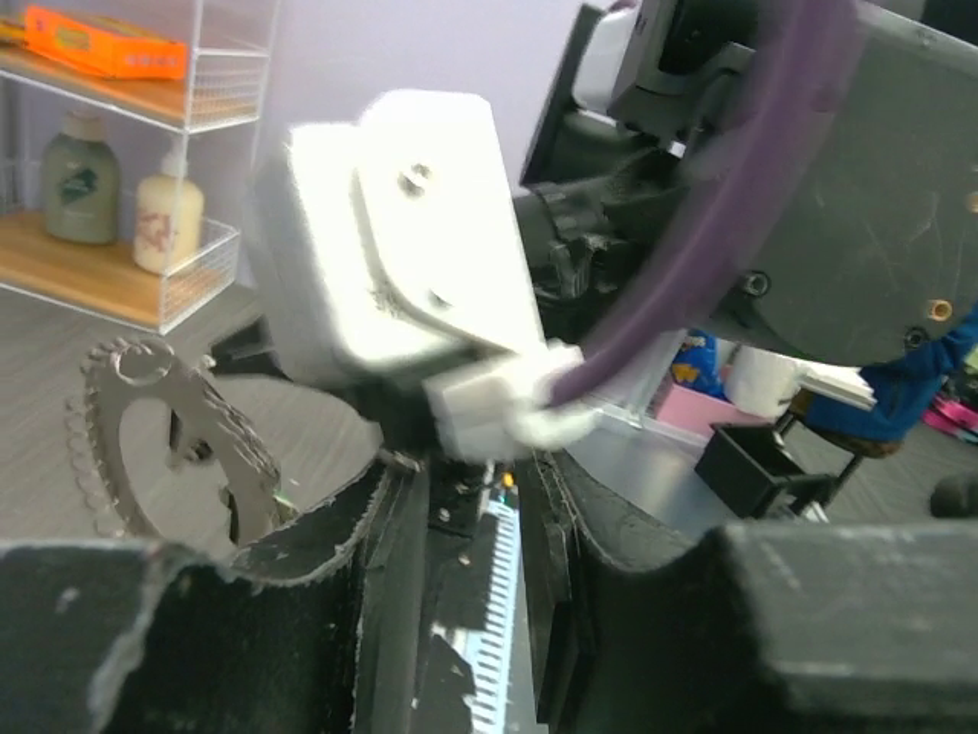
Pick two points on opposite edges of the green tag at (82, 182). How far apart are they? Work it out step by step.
True size ≈ 5.2 cm
Opposite edges: (60, 194), (97, 176)
Size in pixels = √((97 − 60)² + (194 − 176)²) = 41 px
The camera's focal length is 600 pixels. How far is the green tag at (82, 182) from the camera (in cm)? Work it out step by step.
Distance = focal length × true size ÷ size in pixels = 600 × 5.2 ÷ 41 = 76.1 cm
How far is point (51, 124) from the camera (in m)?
0.81
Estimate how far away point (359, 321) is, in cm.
9.2
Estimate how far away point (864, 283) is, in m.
0.11
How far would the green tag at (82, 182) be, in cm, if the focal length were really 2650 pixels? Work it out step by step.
Distance = focal length × true size ÷ size in pixels = 2650 × 5.2 ÷ 41 = 336.1 cm
